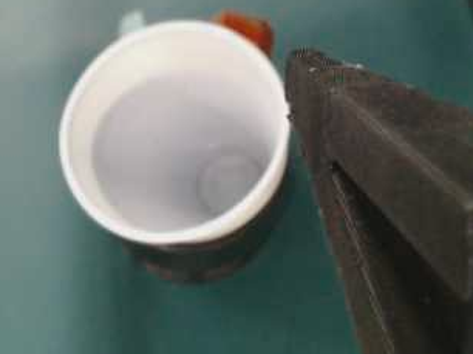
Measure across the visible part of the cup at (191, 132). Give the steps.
Actual span ≈ 8.0 cm
Endpoints: (113, 234), (258, 46)
Span in the image = √((258 − 113)² + (234 − 46)²) = 237 px
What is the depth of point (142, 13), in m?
0.447
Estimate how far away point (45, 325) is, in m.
0.391
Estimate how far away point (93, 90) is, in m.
0.352
